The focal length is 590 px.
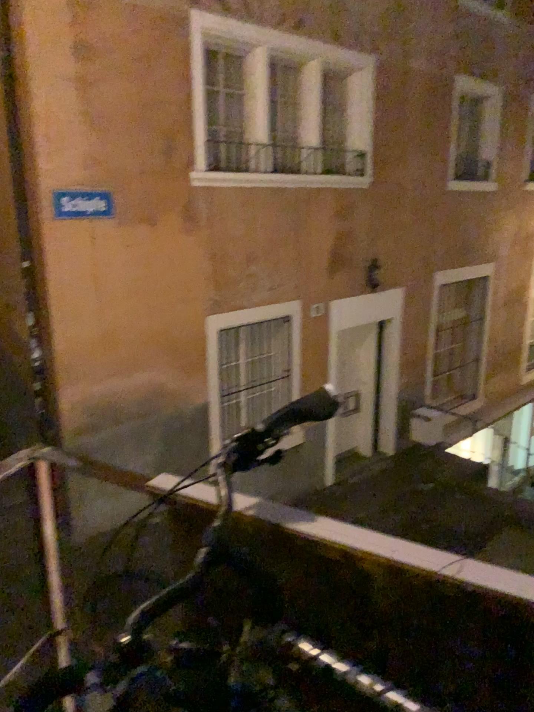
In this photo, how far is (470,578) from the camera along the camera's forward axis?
0.79 metres

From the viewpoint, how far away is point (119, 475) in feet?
3.53

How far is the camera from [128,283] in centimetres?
497

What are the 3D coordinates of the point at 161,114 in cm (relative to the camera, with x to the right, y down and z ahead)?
(-88, -198, 496)

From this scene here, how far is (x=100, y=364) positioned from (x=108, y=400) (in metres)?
0.32

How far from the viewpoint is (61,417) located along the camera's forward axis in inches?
192

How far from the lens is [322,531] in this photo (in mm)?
896

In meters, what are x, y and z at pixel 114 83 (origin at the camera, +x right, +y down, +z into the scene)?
(-1.19, -2.08, 4.62)

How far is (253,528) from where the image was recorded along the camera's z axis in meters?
0.95

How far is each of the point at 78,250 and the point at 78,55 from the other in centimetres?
144

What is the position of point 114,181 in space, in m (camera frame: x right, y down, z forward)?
(-1.23, -1.36, 4.76)

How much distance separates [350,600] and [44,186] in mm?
4240

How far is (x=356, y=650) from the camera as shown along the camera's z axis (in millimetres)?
975

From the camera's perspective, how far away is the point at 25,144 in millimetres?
4336

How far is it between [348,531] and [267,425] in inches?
7.8

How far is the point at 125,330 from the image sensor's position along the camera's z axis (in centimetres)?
499

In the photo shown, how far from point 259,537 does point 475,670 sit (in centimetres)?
37
